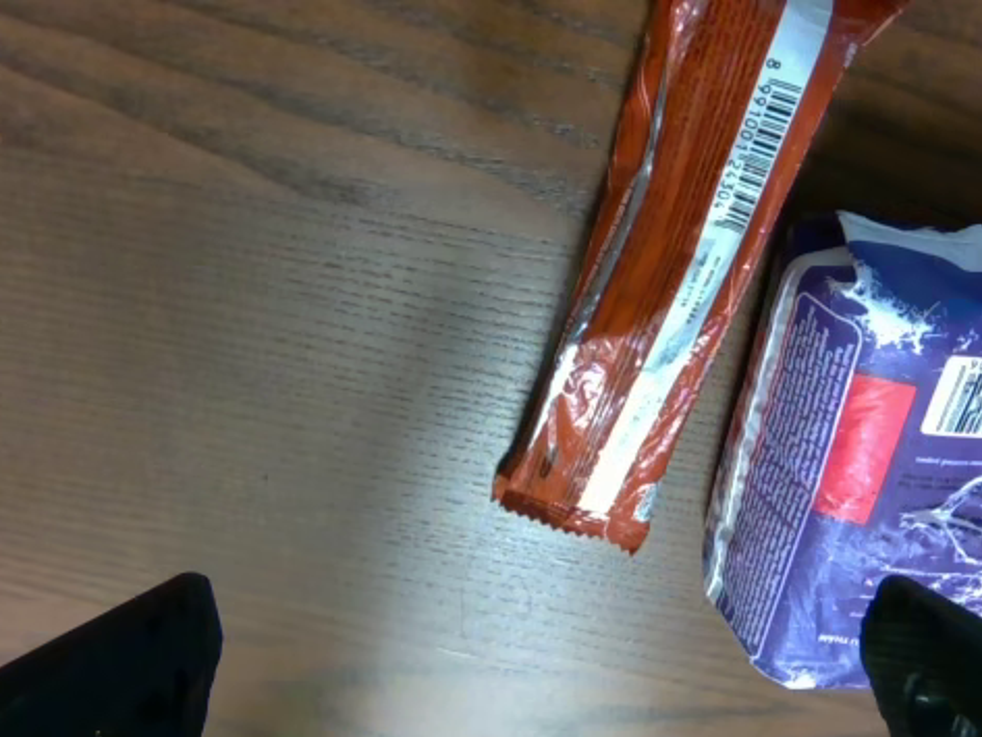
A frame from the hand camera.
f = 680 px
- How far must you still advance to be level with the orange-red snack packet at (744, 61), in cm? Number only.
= 7.9
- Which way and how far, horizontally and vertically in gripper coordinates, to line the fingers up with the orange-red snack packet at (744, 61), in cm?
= right by 4.2, up by 6.9
